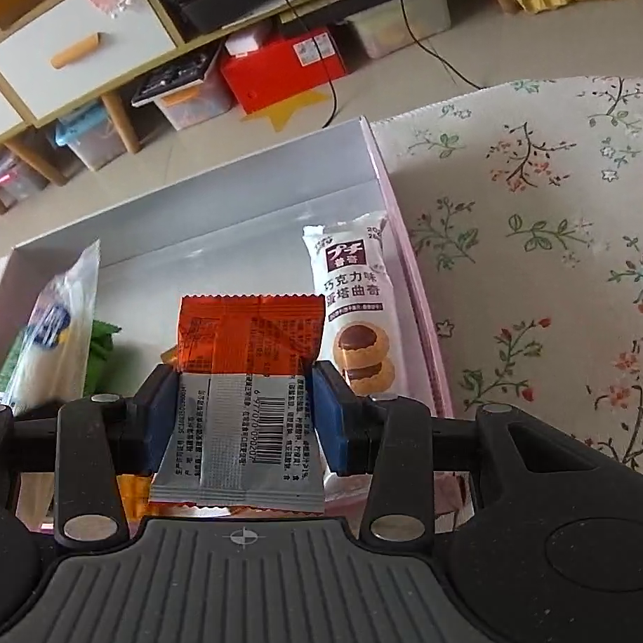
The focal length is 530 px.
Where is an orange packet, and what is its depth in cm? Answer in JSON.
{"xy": [270, 335], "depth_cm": 12.7}
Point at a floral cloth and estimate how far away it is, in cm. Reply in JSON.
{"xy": [613, 272], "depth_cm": 19.4}
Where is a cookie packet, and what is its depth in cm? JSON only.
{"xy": [243, 443], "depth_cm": 11.4}
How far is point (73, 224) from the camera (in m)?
0.327
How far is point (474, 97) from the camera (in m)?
0.312
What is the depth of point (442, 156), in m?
0.286
